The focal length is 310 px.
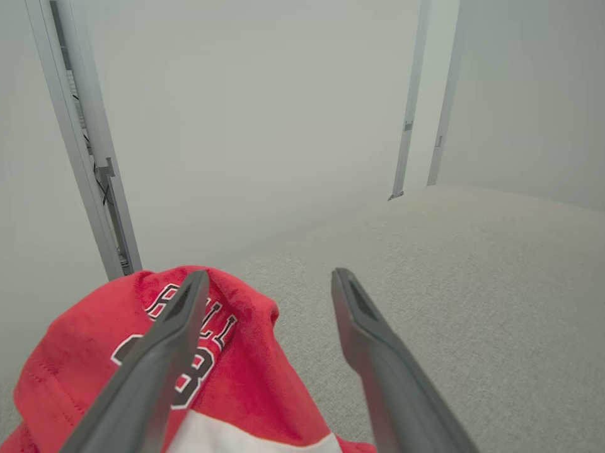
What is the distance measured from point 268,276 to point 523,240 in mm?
370

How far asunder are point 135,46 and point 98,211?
0.952 ft

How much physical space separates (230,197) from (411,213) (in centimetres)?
40.5

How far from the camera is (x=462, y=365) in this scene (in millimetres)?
257

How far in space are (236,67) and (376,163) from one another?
0.648 meters

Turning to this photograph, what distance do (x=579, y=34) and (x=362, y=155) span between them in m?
0.560

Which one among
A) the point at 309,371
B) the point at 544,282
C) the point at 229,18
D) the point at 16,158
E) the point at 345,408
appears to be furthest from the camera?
the point at 229,18

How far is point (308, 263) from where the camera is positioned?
40.4 cm

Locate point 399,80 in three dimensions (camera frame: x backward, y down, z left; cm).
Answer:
(-107.3, -47.1, -31.1)

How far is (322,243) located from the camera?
0.456 m

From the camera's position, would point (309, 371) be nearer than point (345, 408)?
No

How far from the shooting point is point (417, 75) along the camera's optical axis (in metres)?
1.121

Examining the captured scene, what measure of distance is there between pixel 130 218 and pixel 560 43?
3.449 ft

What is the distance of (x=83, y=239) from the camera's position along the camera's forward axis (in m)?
0.526

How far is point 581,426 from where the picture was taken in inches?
8.34

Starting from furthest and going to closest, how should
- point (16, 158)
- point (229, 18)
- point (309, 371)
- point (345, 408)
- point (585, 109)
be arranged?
point (585, 109) → point (229, 18) → point (16, 158) → point (309, 371) → point (345, 408)

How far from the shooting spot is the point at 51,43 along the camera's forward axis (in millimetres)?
422

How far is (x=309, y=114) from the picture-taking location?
0.828 metres

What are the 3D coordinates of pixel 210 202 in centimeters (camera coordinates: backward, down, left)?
(-70.2, -5.6, 21.4)

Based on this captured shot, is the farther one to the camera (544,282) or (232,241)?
(232,241)

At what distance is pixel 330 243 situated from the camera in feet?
1.495

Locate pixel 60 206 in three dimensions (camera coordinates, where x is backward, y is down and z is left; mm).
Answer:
(-485, -37, 414)
